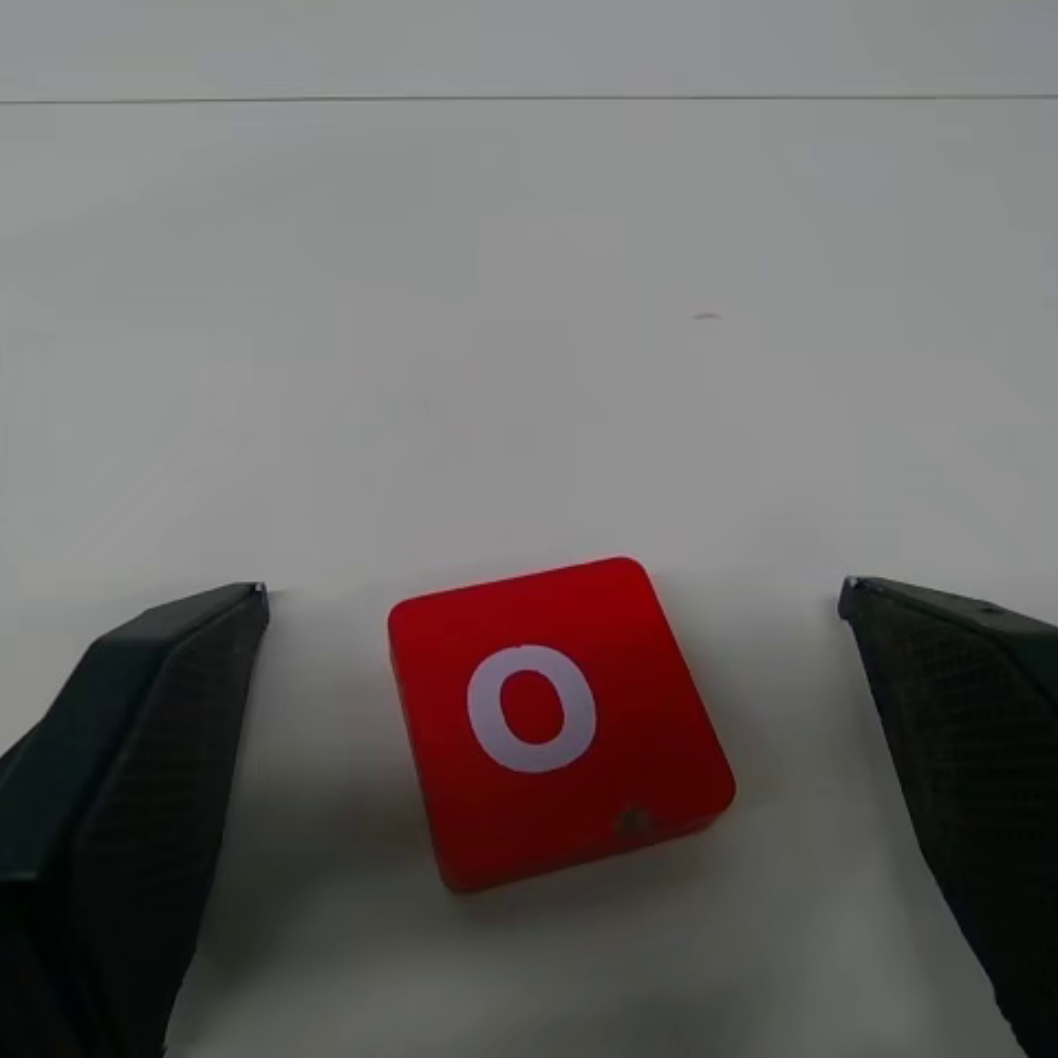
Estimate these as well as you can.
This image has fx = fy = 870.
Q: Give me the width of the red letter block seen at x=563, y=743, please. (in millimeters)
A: 32
